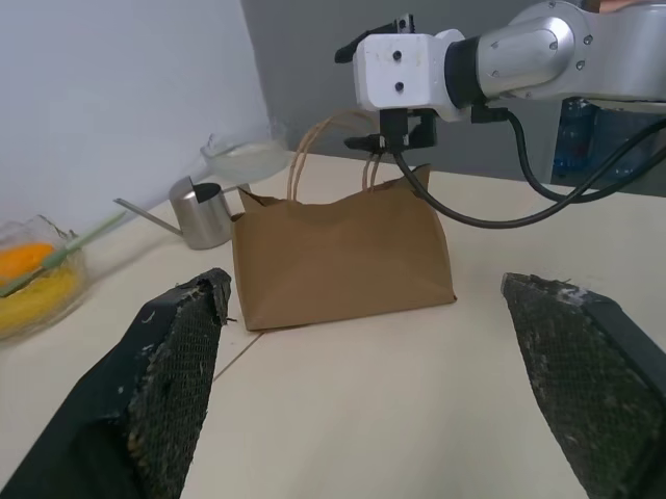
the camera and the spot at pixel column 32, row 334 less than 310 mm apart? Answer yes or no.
no
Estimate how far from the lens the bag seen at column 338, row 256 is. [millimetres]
approximately 367 mm
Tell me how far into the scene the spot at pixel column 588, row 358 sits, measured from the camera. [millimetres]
approximately 70 mm
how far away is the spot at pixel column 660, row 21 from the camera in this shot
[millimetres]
approximately 200 mm
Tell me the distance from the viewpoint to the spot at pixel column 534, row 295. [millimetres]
approximately 88 mm
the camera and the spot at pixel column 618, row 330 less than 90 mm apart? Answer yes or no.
yes
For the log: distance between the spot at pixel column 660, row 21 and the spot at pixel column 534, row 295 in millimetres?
approximately 205 mm
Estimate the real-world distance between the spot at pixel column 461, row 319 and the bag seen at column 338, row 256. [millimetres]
approximately 131 mm
